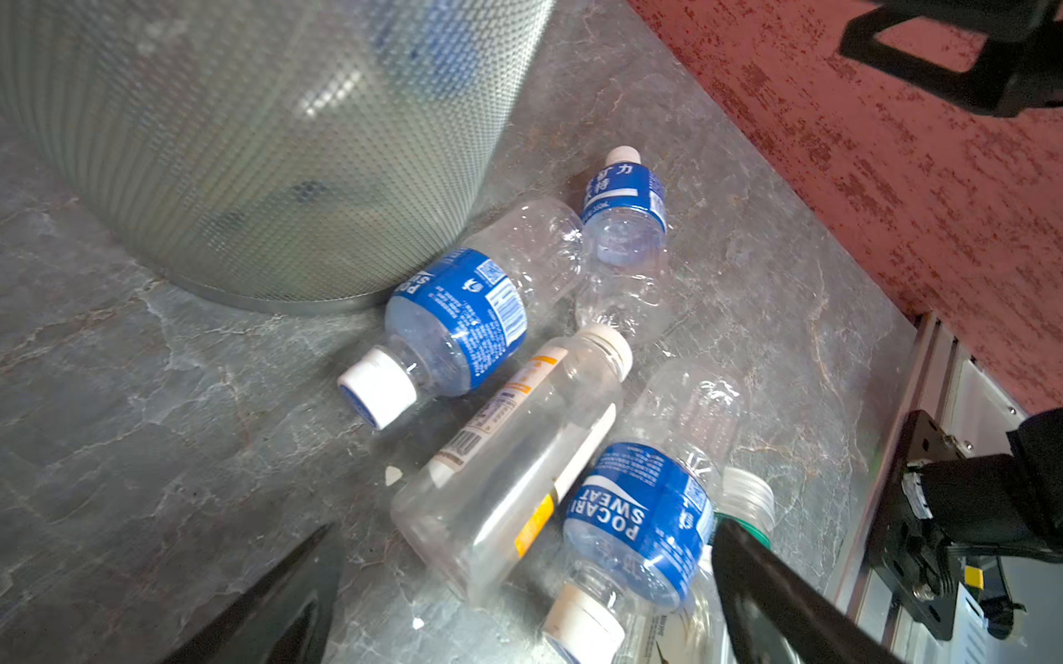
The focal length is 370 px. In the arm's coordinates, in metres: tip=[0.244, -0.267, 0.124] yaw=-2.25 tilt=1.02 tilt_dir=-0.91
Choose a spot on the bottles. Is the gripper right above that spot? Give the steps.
Bottles: at (460, 321)
Going straight down, the gripper lands at: (469, 549)
Error right in the picture: about -0.013 m
Error up in the picture: about 0.087 m
Picture right, in the arm's axes = (cos(yaw), sin(yaw)) = (cos(-2.25), sin(-2.25)) = (-0.628, -0.778)
Picture up, in the arm's axes = (-sin(yaw), cos(yaw)) = (0.778, -0.628)
Move = error right * picture right + error up * picture up = -0.013 * (-0.628, -0.778) + 0.087 * (0.778, -0.628) = (0.076, -0.045) m
Target = tip + move = (0.244, -0.267) + (0.076, -0.045) = (0.320, -0.312) m
Length of the move = sqrt(0.076^2 + (-0.045)^2) = 0.088 m
Lined up (within 0.02 m)? 0.088 >= 0.02, so no
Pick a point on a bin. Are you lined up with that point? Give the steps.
Bin: at (259, 144)
Going straight down, the gripper lands at: (469, 549)
Error right in the picture: about -0.088 m
Error up in the picture: about 0.104 m
Picture right, in the arm's axes = (cos(yaw), sin(yaw)) = (cos(-2.25), sin(-2.25)) = (-0.628, -0.778)
Picture up, in the arm's axes = (-sin(yaw), cos(yaw)) = (0.778, -0.628)
Move = error right * picture right + error up * picture up = -0.088 * (-0.628, -0.778) + 0.104 * (0.778, -0.628) = (0.136, 0.003) m
Target = tip + move = (0.244, -0.267) + (0.136, 0.003) = (0.380, -0.264) m
Length of the move = sqrt(0.136^2 + 0.003^2) = 0.136 m
Lined up (within 0.02 m)? 0.136 >= 0.02, so no
